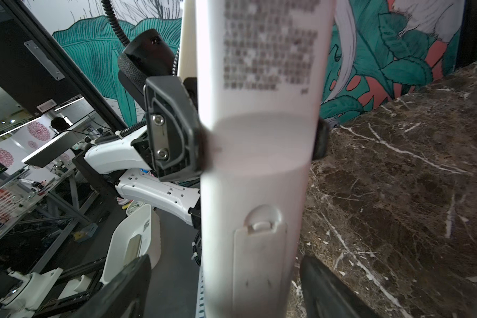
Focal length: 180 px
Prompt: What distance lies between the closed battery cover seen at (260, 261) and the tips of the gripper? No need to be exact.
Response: about 1 inch

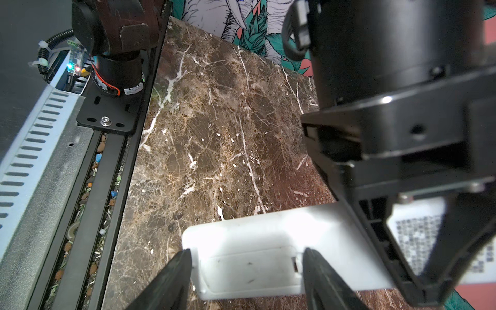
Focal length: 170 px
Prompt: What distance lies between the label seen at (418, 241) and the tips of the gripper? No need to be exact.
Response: about 3 inches

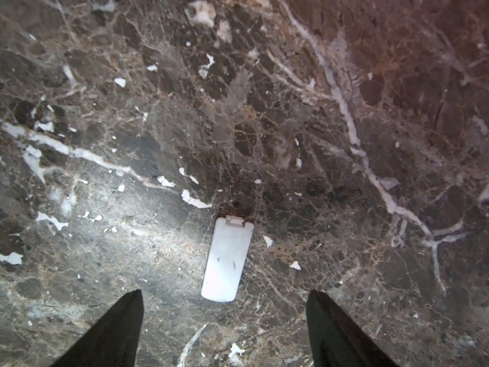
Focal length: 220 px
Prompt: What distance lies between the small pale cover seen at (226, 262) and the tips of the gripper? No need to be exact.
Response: about 2 inches

